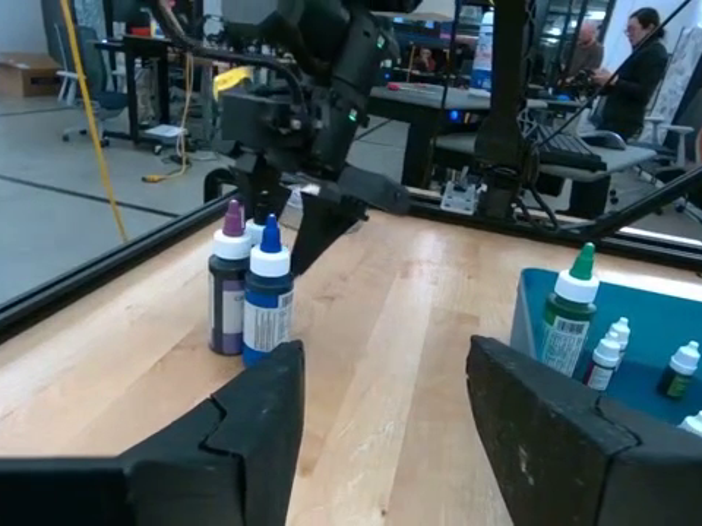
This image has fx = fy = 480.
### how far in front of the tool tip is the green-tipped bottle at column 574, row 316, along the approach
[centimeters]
20.0 cm

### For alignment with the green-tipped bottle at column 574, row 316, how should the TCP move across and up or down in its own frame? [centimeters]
15.2 cm right and 8.8 cm down

